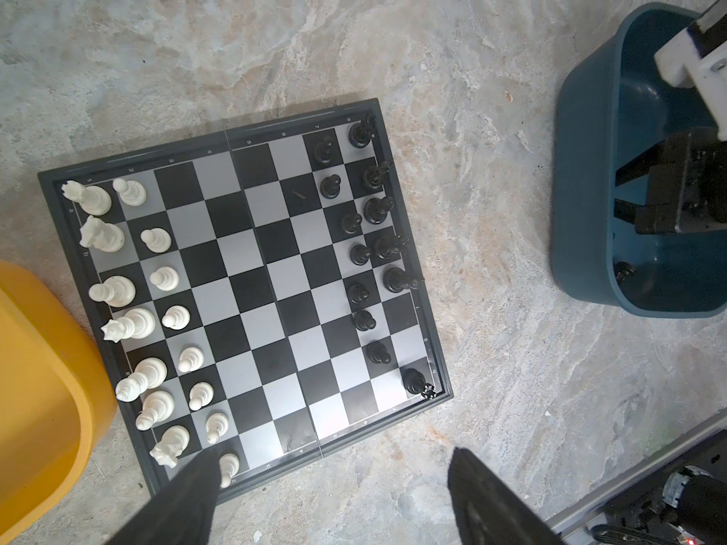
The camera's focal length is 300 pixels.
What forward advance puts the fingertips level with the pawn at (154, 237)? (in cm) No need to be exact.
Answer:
approximately 13 cm
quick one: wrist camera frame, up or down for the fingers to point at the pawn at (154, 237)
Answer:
up
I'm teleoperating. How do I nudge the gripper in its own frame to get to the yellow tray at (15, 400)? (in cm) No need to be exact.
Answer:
left 23 cm; down 8 cm; forward 10 cm
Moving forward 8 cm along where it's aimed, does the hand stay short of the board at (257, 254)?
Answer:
yes
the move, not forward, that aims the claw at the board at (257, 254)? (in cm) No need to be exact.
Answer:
left 6 cm; up 1 cm
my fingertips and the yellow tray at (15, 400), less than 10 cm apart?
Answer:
no
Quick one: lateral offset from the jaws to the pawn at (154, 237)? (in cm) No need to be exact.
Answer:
left 12 cm
